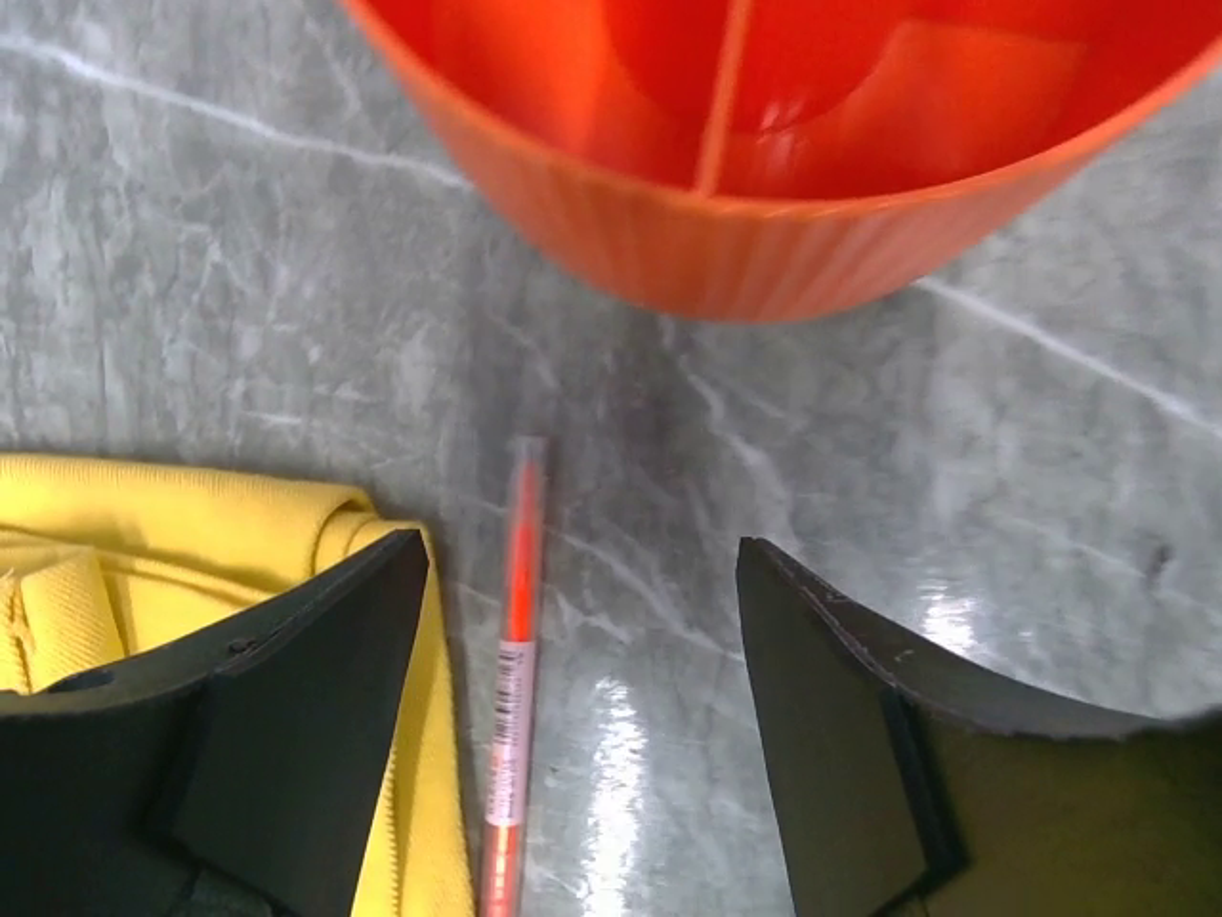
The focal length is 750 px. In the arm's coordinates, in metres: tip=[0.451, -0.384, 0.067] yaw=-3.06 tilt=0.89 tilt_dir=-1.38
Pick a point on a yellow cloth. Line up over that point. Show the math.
Yellow cloth: at (125, 554)
Spot straight below the gripper: (609, 532)
Gap right in the image ≈ -0.124 m
Gap up in the image ≈ -0.008 m
Image right, in the arm's axes = (cos(yaw), sin(yaw)) = (cos(-3.06), sin(-3.06)) = (-0.997, -0.082)
Image up, in the arm's axes = (-sin(yaw), cos(yaw)) = (0.082, -0.997)
Move = gap right × image right + gap up × image up = -0.124 × (-0.997, -0.082) + (-0.008) × (0.082, -0.997) = (0.123, 0.018) m
Target = tip + move = (0.451, -0.384) + (0.123, 0.018) = (0.574, -0.366) m
Distance to move = √(0.123² + 0.018²) = 0.124 m
Lined up before moving (within 0.02 m)? 0.124 ≥ 0.02, so no
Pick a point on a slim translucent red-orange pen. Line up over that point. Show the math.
Slim translucent red-orange pen: at (524, 558)
Spot straight below the gripper: (609, 532)
Gap right in the image ≈ -0.022 m
Gap up in the image ≈ -0.007 m
Image right, in the arm's axes = (cos(yaw), sin(yaw)) = (cos(-3.06), sin(-3.06)) = (-0.997, -0.082)
Image up, in the arm's axes = (-sin(yaw), cos(yaw)) = (0.082, -0.997)
Move = gap right × image right + gap up × image up = -0.022 × (-0.997, -0.082) + (-0.007) × (0.082, -0.997) = (0.021, 0.009) m
Target = tip + move = (0.451, -0.384) + (0.021, 0.009) = (0.472, -0.375) m
Distance to move = √(0.021² + 0.009²) = 0.023 m
Lined up before moving (within 0.02 m)? 0.023 ≥ 0.02, so no
